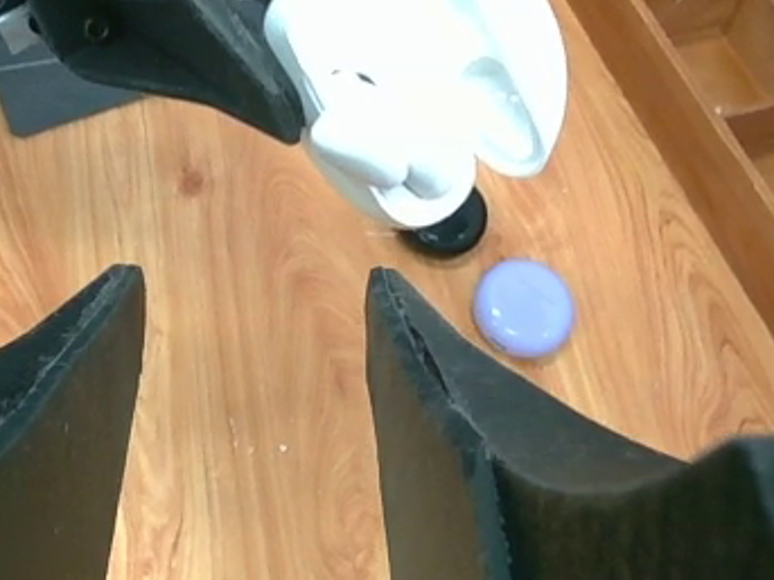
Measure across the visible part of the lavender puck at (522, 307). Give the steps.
True span ≈ 4.9 cm
Edges: (486, 271), (561, 346)
Apparent span = √((561 - 486)² + (346 - 271)²) = 106 px
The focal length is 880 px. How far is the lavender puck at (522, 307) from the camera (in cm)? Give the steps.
Distance from the camera = focal length × true span / apparent span = 880 × 4.9 / 106 = 40.7 cm
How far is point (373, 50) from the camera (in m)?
0.15
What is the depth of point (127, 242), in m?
0.44
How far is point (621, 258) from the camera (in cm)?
46.7
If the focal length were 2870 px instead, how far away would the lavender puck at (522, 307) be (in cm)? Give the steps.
Distance from the camera = focal length × true span / apparent span = 2870 × 4.9 / 106 = 132.7 cm
